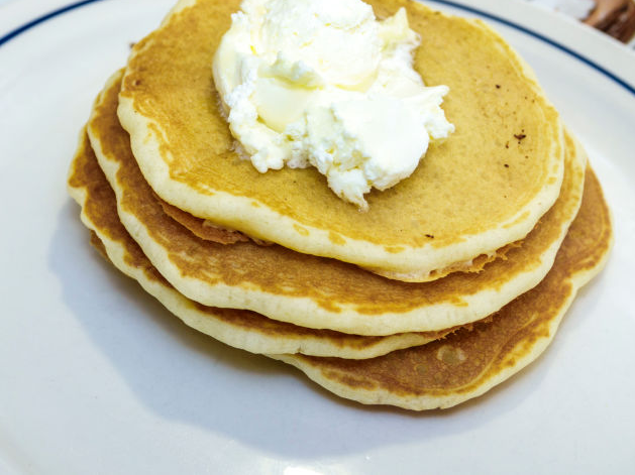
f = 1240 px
Depth of the pancake stack at pixel x=332, y=256 from the viewer? I need it in centimeters. Leave out the unit. 29.8
What distance separates the butter pat at pixel x=326, y=88 from the camera? I need it in centimeters. Leave out the unit. 31.3
What distance separates the spot at x=46, y=308 from the camera? I need it in centimeters. Leave out the unit. 32.0
depth from camera for the spot at x=298, y=311
I need it in centimeters. Leave out the unit. 29.3
What's the z-distance of the spot at x=316, y=56 from the camera? I need it in centimeters. Leave out the unit. 31.7
what is distance of the spot at x=151, y=203 to the camera
I need it in centimeters. Leave out the unit. 31.6
In the actual world, the pancake stack at pixel x=332, y=256 is how far from the spot at x=46, y=308? I need it in centimeters. Leave out the unit. 7.6
